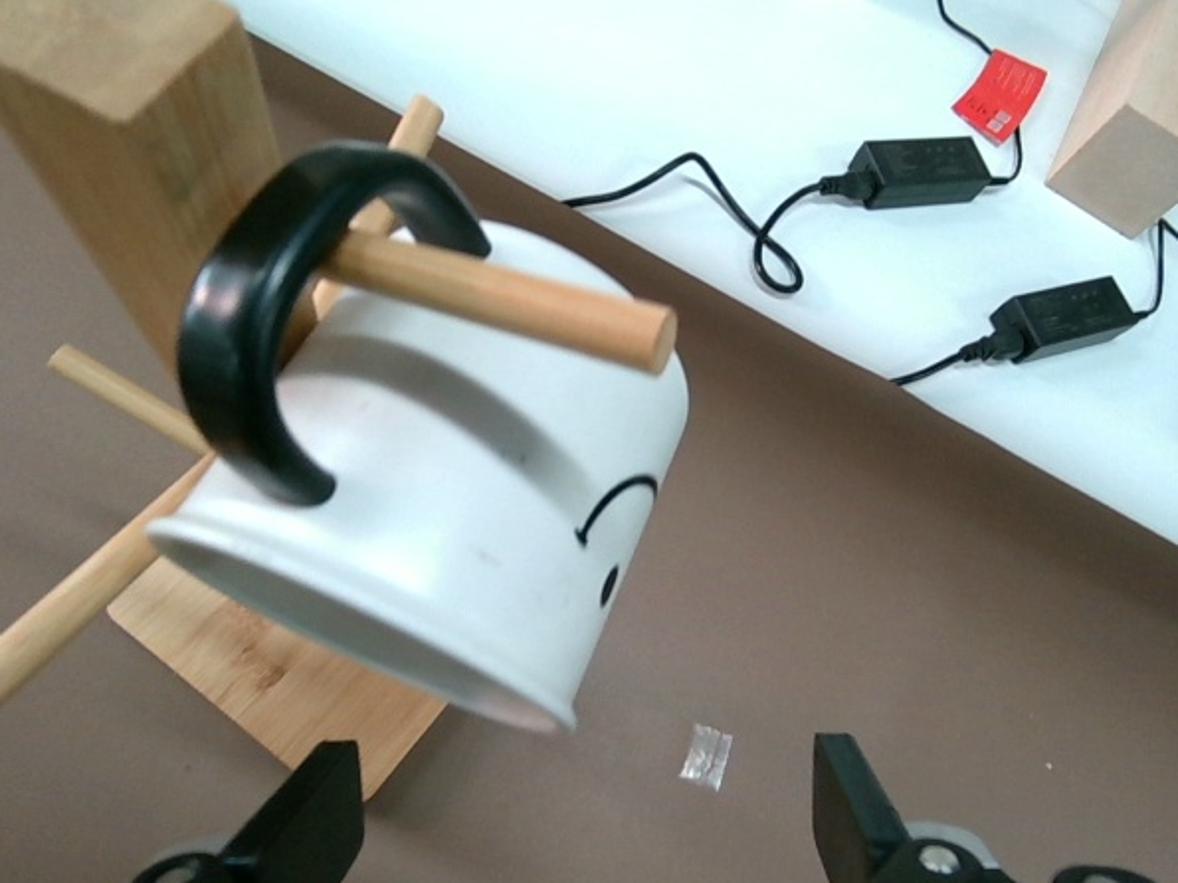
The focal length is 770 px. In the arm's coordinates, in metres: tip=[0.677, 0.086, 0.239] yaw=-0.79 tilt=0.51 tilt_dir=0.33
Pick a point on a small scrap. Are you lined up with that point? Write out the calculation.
Small scrap: pixel (707, 757)
Going straight down, the gripper lands at: (509, 761)
Offset right in the image ≈ 0.106 m
Offset up in the image ≈ 0.000 m
Image right, in the arm's axes = (cos(yaw), sin(yaw)) = (cos(-0.79), sin(-0.79)) = (0.704, -0.710)
Image up, in the arm's axes = (-sin(yaw), cos(yaw)) = (0.710, 0.704)
Move = offset right × image right + offset up × image up = 0.106 × (0.704, -0.710) + 0.000 × (0.710, 0.704) = (0.075, -0.075) m
New position = tip + move = (0.677, 0.086) + (0.075, -0.075) = (0.752, 0.011) m
Length of the move = √(0.075² + (-0.075)²) = 0.106 m
Lined up (within 0.02 m)? 0.106 ≥ 0.02, so no
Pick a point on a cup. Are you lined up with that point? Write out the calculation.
Cup: pixel (436, 515)
Going straight down, the gripper lands at: (509, 761)
Offset right in the image ≈ -0.035 m
Offset up in the image ≈ 0.040 m
Image right, in the arm's axes = (cos(yaw), sin(yaw)) = (cos(-0.79), sin(-0.79)) = (0.704, -0.710)
Image up, in the arm's axes = (-sin(yaw), cos(yaw)) = (0.710, 0.704)
Move = offset right × image right + offset up × image up = -0.035 × (0.704, -0.710) + 0.040 × (0.710, 0.704) = (0.004, 0.053) m
New position = tip + move = (0.677, 0.086) + (0.004, 0.053) = (0.681, 0.139) m
Length of the move = √(0.004² + 0.053²) = 0.053 m
Lined up (within 0.02 m)? 0.053 ≥ 0.02, so no
